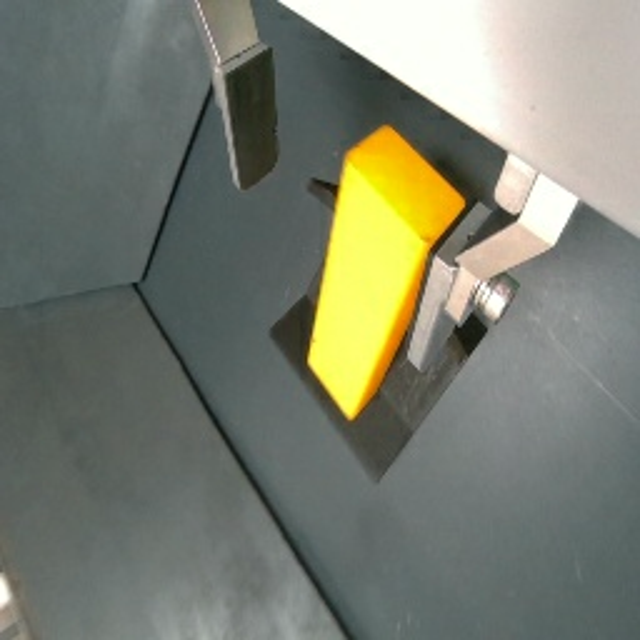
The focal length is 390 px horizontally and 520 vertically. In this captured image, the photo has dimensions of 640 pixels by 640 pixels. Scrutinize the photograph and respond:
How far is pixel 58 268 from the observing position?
42.8cm

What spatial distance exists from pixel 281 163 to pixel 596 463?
0.919 feet

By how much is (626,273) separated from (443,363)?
11.1cm

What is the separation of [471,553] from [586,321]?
145mm

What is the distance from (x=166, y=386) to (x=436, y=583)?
11.47 inches

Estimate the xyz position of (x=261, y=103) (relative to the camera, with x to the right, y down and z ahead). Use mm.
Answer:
(-18, -57, 136)

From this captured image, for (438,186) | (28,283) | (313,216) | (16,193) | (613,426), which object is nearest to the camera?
(438,186)

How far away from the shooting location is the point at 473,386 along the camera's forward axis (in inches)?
10.69

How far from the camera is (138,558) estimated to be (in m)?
0.353

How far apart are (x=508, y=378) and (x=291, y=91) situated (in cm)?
23.7

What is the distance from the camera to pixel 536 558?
0.260m

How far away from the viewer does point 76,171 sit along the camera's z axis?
38.4 cm

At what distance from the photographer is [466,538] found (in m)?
0.284

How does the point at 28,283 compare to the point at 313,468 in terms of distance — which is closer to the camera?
the point at 313,468

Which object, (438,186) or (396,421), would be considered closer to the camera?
(438,186)

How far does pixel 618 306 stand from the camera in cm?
22.6

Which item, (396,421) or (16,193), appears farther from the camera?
(16,193)

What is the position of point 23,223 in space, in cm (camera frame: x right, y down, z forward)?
(-30.1, -7.5, 40.2)

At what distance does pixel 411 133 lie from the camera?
0.278 meters

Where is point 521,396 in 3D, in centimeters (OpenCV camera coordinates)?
(13.8, 3.8, 25.7)

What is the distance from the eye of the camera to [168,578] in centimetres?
34.8

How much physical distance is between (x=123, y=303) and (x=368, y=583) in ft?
1.117

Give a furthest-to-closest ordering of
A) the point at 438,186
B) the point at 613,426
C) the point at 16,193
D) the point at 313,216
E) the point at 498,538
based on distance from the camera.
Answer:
the point at 16,193 → the point at 313,216 → the point at 498,538 → the point at 613,426 → the point at 438,186
